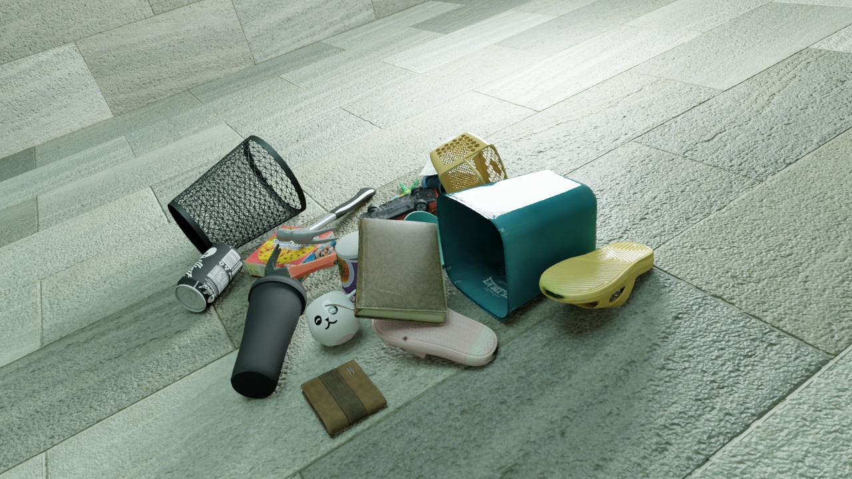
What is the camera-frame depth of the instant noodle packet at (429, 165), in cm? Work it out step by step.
Edge pixels: (451, 136), (427, 176)
Physical size parallel to the image plane ~ 11.0 cm
Apparent size = sqrt((451 - 427)**2 + (176 - 136)**2) = 47 px
Focal length ~ 610 px
Distance = focal length * physical size / apparent size = 610 * 11.0 / 47 = 142.8 cm
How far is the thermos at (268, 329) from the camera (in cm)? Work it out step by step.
Edge pixels: (284, 276), (244, 396)
Physical size parallel to the image plane ~ 22.0 cm
Apparent size = sqrt((284 - 244)**2 + (396 - 276)**2) = 126 px
Distance = focal length * physical size / apparent size = 610 * 22.0 / 126 = 106.5 cm
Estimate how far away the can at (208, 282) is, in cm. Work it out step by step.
Edge pixels: (235, 249), (182, 305)
Physical size parallel to the image plane ~ 16.1 cm
Apparent size = sqrt((235 - 182)**2 + (305 - 249)**2) = 77 px
Distance = focal length * physical size / apparent size = 610 * 16.1 / 77 = 127.5 cm
